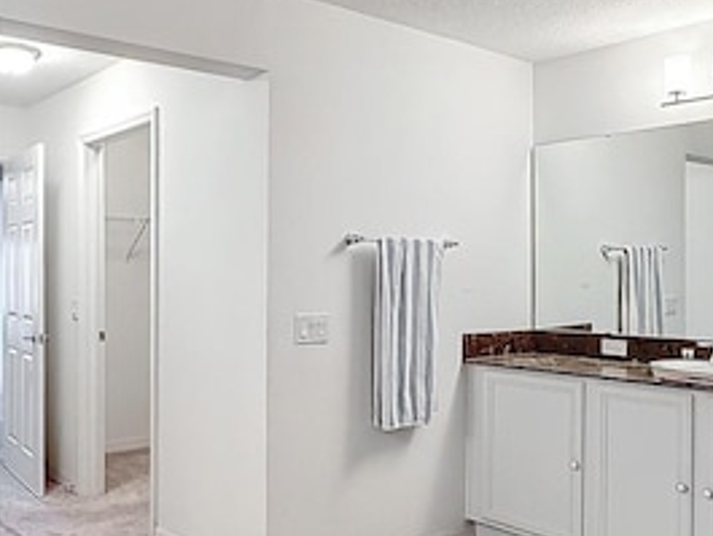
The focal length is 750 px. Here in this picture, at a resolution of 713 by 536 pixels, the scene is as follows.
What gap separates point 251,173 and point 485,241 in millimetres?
1378

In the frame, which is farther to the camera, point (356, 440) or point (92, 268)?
point (92, 268)

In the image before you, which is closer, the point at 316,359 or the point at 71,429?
the point at 316,359

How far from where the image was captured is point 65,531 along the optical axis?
3.57 m

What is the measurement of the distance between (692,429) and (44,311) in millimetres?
3318

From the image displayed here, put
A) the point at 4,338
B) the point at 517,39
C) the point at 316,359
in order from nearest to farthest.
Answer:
the point at 316,359 < the point at 517,39 < the point at 4,338

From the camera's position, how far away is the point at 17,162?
450 centimetres

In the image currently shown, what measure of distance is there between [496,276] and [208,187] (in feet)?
5.11

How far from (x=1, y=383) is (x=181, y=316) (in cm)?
208

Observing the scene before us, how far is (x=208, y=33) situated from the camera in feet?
9.08

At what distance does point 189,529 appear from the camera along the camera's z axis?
11.0ft

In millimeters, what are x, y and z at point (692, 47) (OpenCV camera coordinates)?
(1409, -956, 3661)

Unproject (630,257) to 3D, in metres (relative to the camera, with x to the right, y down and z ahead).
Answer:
(1.25, -0.05, 3.90)

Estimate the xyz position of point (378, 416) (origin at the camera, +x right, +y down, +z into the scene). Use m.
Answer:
(0.06, 0.63, 3.28)

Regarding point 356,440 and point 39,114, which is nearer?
point 356,440

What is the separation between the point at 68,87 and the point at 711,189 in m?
3.37

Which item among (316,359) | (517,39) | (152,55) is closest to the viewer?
(152,55)

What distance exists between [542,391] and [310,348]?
43.8 inches

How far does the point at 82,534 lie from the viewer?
355 cm

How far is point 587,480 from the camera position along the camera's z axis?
11.2ft

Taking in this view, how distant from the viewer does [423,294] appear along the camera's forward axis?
342 cm

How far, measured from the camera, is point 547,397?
356cm

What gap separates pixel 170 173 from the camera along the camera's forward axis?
11.4 ft
